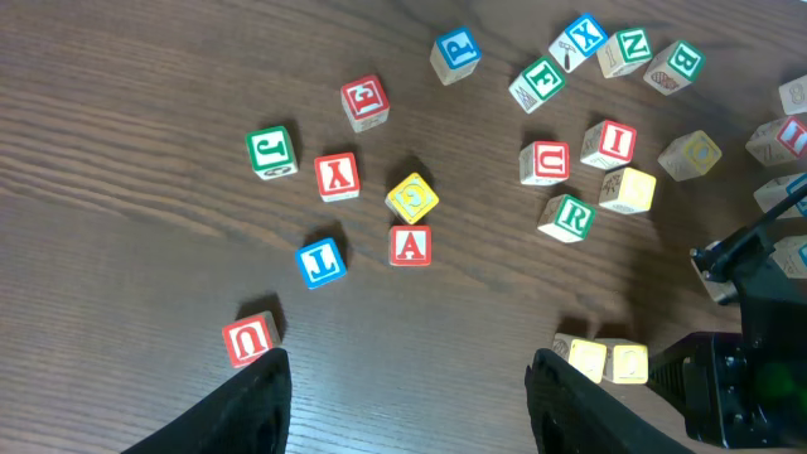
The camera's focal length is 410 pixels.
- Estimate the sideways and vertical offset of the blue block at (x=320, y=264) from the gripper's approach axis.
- Go 6.3 centimetres left and 8.6 centimetres down.
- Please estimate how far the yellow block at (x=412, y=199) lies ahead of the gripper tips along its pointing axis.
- It's 22.3 centimetres.
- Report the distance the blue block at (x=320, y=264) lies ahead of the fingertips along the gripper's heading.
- 19.0 centimetres along the approach axis.
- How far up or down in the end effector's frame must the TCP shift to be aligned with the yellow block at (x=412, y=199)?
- Move 4.8 centimetres down.
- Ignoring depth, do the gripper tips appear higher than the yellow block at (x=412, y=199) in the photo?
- No.
